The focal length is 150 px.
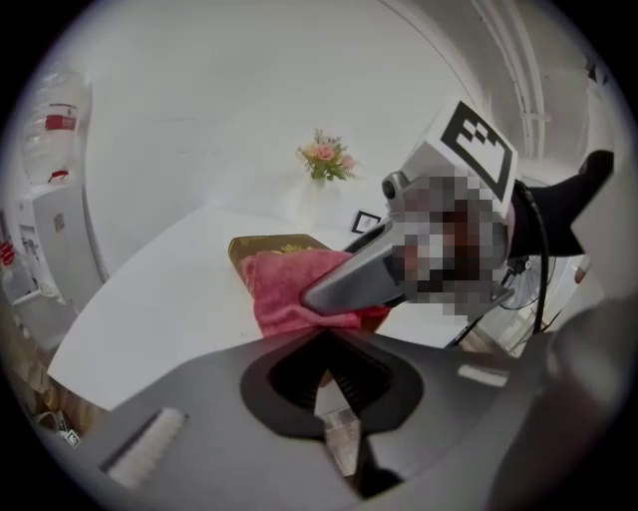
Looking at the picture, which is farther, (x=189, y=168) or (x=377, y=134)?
(x=377, y=134)

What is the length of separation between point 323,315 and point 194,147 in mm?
648

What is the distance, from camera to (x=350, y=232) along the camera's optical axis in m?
0.714

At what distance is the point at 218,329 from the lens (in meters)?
0.123

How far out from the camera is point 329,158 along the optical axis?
1.099ft

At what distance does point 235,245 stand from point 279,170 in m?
0.424

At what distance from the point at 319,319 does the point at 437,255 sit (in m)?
0.098

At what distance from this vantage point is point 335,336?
8.0 cm

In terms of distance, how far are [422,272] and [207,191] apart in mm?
640

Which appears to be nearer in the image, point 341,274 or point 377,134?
point 341,274

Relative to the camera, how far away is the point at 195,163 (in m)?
0.387

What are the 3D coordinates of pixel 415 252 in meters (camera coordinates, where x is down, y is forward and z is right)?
(-0.001, 0.090, 0.064)

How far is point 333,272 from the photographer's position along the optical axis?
0.363ft

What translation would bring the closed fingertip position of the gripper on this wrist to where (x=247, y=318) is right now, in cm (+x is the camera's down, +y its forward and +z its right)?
(1.8, 3.7, -8.6)

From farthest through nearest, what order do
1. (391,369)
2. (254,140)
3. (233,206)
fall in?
1. (233,206)
2. (254,140)
3. (391,369)

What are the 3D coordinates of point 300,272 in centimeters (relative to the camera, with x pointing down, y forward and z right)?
(1.6, 12.0, -1.5)

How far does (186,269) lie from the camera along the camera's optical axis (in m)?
0.174

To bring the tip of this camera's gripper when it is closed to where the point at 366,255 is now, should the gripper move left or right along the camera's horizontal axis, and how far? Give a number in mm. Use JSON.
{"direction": "right", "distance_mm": 24}

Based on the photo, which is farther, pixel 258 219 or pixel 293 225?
pixel 293 225

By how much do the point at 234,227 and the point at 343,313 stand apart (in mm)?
370

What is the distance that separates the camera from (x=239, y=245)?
202 mm

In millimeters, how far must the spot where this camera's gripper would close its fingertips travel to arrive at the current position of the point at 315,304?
18

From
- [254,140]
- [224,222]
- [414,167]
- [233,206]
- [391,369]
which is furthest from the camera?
[233,206]

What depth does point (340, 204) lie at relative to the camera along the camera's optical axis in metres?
0.648

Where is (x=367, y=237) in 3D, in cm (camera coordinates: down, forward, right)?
(-1.7, 14.6, 4.8)

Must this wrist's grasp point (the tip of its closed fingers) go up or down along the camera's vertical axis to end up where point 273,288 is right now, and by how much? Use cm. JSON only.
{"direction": "up", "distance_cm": 2.5}

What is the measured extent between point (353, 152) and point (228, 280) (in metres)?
0.653
